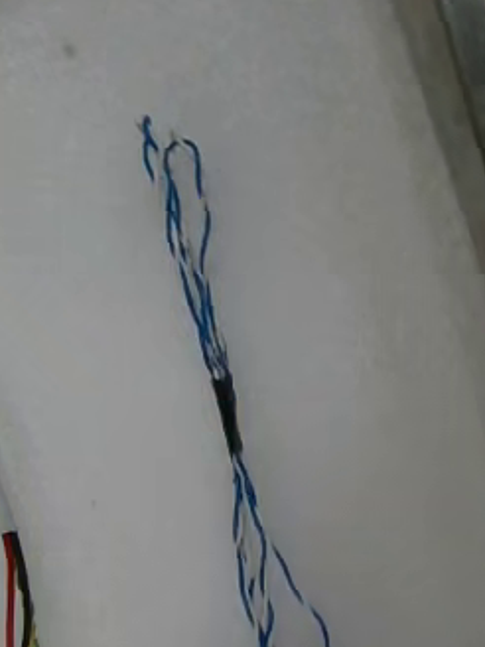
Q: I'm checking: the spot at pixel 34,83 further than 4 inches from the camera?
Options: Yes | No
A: Yes
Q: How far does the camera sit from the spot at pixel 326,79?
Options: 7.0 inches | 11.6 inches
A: 7.0 inches
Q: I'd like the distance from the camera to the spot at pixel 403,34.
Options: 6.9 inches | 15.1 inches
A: 6.9 inches
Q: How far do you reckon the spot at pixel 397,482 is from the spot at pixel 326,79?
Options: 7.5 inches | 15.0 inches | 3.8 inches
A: 3.8 inches
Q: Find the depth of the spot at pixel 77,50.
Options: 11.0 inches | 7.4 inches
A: 7.4 inches
